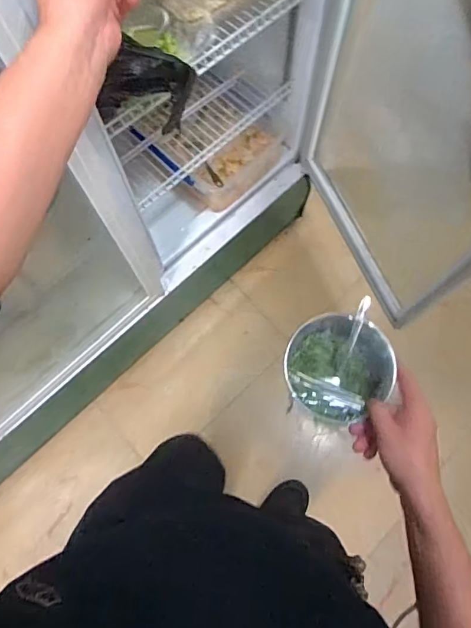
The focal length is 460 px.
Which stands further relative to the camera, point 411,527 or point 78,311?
point 78,311

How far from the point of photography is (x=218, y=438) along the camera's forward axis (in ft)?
5.020

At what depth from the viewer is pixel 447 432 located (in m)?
1.981

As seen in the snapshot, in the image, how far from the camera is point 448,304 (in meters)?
2.060

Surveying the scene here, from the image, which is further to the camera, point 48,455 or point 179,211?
point 48,455

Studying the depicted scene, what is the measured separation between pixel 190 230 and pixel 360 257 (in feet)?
1.592

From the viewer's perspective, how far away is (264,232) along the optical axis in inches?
64.48

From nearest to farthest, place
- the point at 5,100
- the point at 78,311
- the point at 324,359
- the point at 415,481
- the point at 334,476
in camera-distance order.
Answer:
1. the point at 5,100
2. the point at 415,481
3. the point at 324,359
4. the point at 78,311
5. the point at 334,476

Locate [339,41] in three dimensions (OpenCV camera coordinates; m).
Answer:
(0.217, -0.574, 0.909)

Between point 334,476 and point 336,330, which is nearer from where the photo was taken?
point 336,330

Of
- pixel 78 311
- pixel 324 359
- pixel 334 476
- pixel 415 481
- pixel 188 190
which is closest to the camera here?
pixel 415 481

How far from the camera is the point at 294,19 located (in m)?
0.933

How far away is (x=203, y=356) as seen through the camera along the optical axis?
1.587 meters

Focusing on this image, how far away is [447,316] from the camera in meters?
2.071

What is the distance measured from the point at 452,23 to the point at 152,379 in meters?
1.285

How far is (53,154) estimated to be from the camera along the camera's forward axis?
0.356 metres

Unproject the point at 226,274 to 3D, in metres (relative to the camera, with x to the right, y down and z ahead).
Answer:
(-0.031, -0.145, 1.637)

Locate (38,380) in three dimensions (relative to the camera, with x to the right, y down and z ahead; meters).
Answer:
(-0.442, 0.145, 1.090)

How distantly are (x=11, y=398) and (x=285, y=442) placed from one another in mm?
822

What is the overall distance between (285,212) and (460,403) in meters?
1.134

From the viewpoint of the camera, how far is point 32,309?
38.13 inches

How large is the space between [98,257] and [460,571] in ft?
2.852

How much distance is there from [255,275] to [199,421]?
531mm
